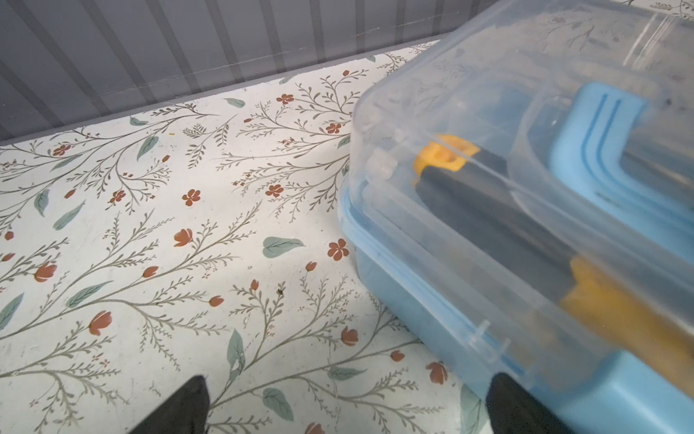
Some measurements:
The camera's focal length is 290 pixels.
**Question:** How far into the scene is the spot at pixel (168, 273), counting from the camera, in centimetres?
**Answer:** It's about 21.6 centimetres away.

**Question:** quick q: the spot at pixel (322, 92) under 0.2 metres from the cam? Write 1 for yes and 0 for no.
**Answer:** 0

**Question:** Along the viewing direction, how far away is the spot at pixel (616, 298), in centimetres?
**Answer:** 8.3 centimetres from the camera.

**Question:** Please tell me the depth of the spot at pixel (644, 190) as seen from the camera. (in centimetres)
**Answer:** The camera is 8.0 centimetres from the spot at pixel (644, 190).

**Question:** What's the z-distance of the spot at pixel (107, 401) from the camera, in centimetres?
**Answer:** Looks like 17.0 centimetres.

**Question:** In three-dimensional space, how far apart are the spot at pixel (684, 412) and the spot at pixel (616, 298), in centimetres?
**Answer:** That's roughly 2.9 centimetres.

